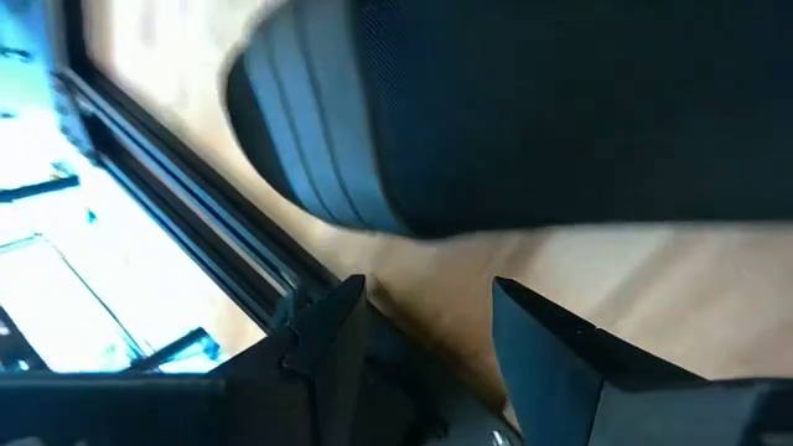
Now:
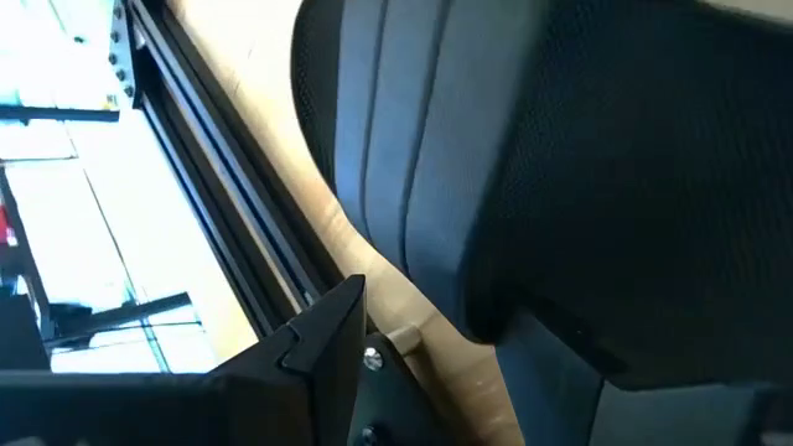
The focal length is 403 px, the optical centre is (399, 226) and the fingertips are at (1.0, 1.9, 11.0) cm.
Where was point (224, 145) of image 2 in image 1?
[187, 179]
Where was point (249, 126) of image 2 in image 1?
[204, 159]
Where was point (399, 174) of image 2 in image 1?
[328, 164]
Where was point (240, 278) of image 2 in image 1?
[235, 286]
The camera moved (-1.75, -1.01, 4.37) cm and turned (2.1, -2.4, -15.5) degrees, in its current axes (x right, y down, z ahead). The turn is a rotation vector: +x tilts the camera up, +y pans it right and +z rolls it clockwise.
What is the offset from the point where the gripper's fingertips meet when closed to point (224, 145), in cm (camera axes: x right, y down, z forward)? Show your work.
Match in image 1: (187, 179)
Lens distortion: small
With the camera's turn undone = (187, 179) rotated by (-2.1, 2.4, 15.5) degrees = (227, 143)
Disparity in x = 227 − 224 = 3 px, too small to triangulate
Depth by eye ≈ 22.9 cm
Right of the camera = (x − centre x) × depth / focal length = (224 − 399) × 22.9 / 403 = -9.9 cm
Down from the camera = (y − centre y) × depth / focal length = (145 − 226) × 22.9 / 403 = -4.6 cm
Offset = (right, down, depth) − fingertips = (-9.9, -4.6, 22.9) − (1.0, 1.9, 11.0) = (-10.9, -6.5, 11.9) cm
Between the fingers? no
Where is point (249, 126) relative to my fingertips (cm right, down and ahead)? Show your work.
Match in image 1: (204, 159)
Lens distortion: small
With the camera's turn undone = (204, 159) rotated by (-2.1, 2.4, 15.5) degrees = (248, 129)
Disparity in y = 129 − 126 = 3 px, too small to triangulate
Depth by eye ≈ 22.7 cm
Right of the camera = (x − centre x) × depth / focal length = (249 − 399) × 22.7 / 403 = -8.4 cm
Down from the camera = (y − centre y) × depth / focal length = (126 − 226) × 22.7 / 403 = -5.6 cm
Offset = (right, down, depth) − fingertips = (-8.4, -5.6, 22.7) − (1.0, 1.9, 11.0) = (-9.4, -7.5, 11.7) cm
Between the fingers? no
